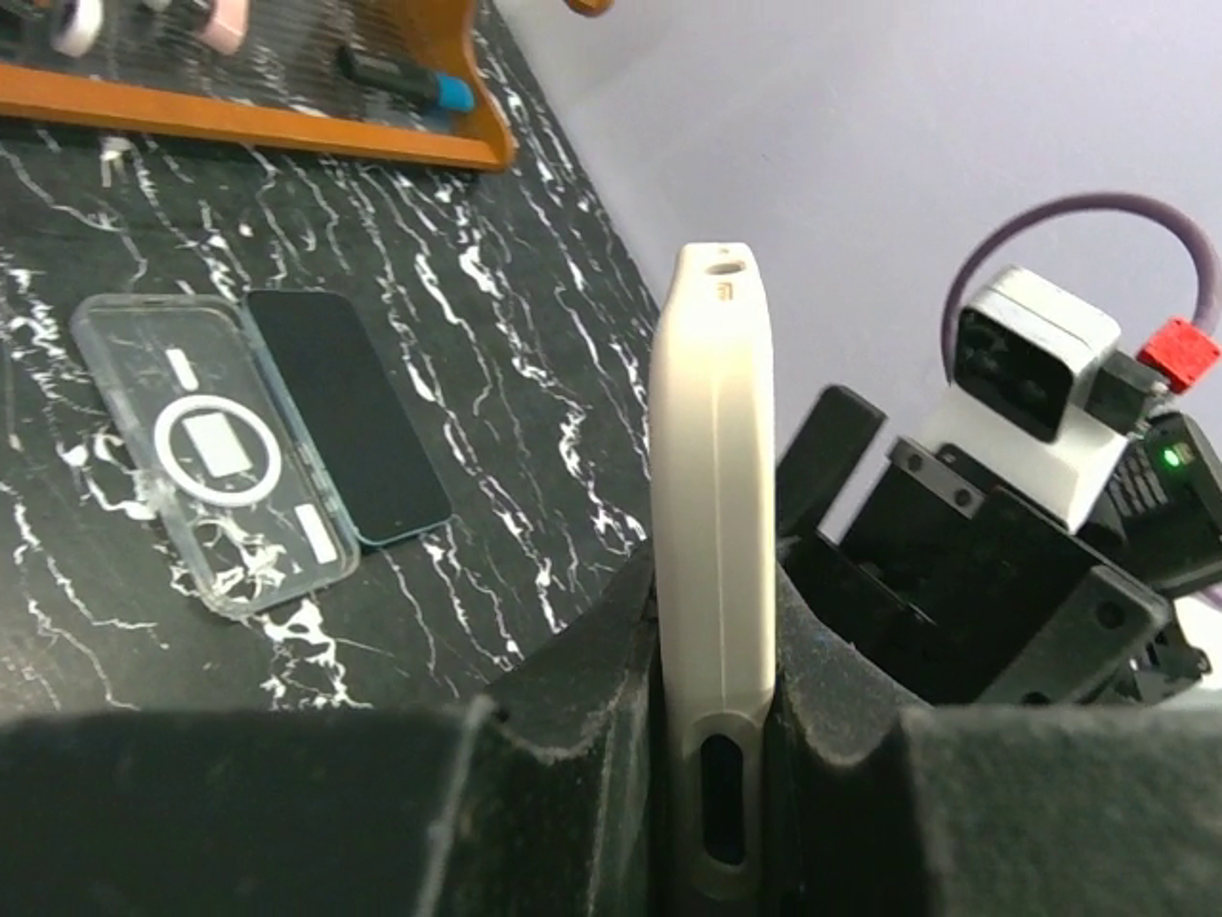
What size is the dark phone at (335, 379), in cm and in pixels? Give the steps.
Actual span ≈ 14.5 cm
Opposite edges: (293, 292), (412, 534)
Span in the image = sqrt((412 - 293)^2 + (534 - 292)^2) = 270 px
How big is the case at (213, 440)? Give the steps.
Actual span ≈ 15.3 cm
Opposite edges: (144, 296), (288, 598)
Span in the image = sqrt((288 - 144)^2 + (598 - 296)^2) = 335 px
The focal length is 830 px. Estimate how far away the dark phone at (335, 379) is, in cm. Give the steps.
Depth = focal length * actual span / span in the image = 830 * 14.5 / 270 = 44.6 cm
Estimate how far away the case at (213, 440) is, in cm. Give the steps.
Depth = focal length * actual span / span in the image = 830 * 15.3 / 335 = 37.9 cm
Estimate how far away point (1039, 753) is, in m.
0.03
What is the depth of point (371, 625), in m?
0.40
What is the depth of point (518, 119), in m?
0.73
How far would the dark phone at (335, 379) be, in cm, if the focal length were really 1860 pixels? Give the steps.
Depth = focal length * actual span / span in the image = 1860 * 14.5 / 270 = 99.9 cm
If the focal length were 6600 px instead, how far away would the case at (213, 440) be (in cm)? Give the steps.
Depth = focal length * actual span / span in the image = 6600 * 15.3 / 335 = 301.4 cm
